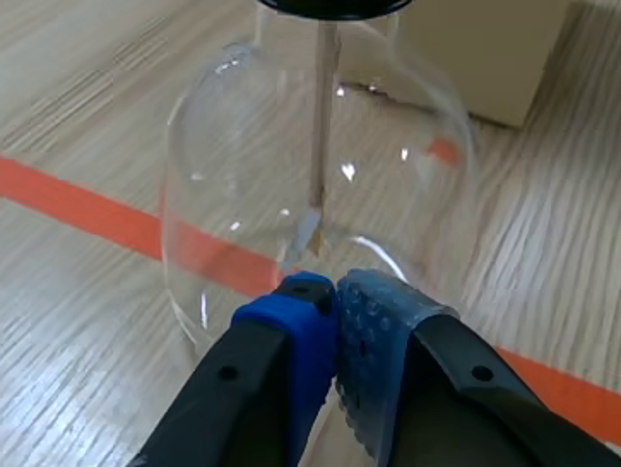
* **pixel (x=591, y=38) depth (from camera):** 40.8cm.
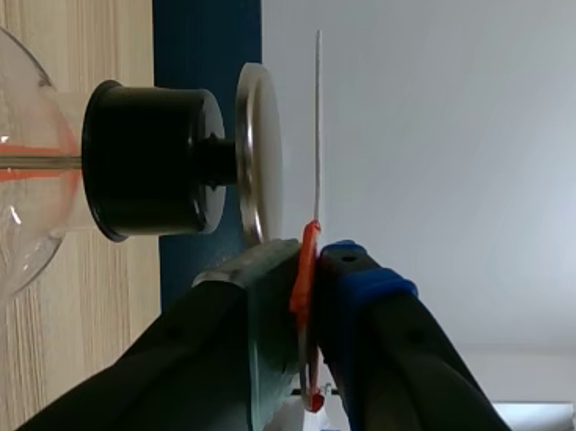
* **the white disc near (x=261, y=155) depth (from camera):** 13.9cm.
